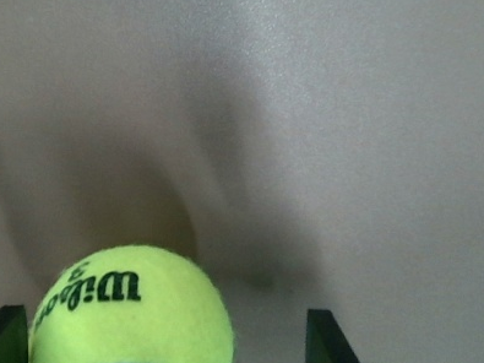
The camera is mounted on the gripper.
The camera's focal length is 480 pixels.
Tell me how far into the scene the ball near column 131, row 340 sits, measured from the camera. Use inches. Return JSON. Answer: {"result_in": 5.2}
